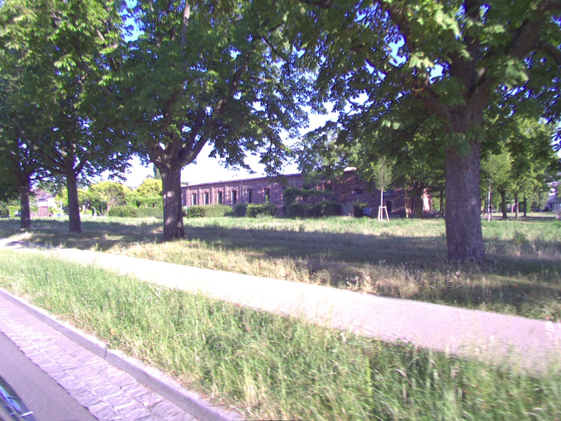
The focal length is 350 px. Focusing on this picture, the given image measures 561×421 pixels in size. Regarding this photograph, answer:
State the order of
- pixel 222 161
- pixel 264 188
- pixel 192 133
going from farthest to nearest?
pixel 264 188 > pixel 222 161 > pixel 192 133

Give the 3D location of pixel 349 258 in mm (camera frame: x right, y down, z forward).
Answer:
(1489, 1011, 7638)

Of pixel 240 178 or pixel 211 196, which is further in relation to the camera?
pixel 211 196

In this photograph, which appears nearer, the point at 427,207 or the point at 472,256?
the point at 472,256

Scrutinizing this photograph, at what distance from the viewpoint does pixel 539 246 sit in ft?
29.5

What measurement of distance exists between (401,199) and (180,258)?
41291 millimetres

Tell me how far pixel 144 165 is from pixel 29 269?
16114 mm

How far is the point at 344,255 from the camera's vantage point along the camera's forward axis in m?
7.84

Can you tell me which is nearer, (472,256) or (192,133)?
(472,256)

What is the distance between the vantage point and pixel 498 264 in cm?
590

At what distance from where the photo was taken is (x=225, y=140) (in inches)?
576

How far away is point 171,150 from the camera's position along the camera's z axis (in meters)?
13.0

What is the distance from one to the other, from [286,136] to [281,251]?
310 inches

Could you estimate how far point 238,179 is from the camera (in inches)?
2580

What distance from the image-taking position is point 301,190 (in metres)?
42.7

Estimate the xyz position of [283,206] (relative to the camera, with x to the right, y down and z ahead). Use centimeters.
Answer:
(43, -59, 4946)

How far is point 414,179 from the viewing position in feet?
108

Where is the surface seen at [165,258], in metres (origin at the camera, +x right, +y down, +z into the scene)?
(-3.06, 1.25, 9.25)

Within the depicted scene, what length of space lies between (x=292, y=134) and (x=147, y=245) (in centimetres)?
768

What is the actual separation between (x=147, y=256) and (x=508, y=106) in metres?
9.23

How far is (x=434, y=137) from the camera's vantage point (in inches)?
402

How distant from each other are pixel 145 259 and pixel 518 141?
10.4 meters

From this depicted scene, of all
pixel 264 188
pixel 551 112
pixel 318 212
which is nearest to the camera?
pixel 551 112
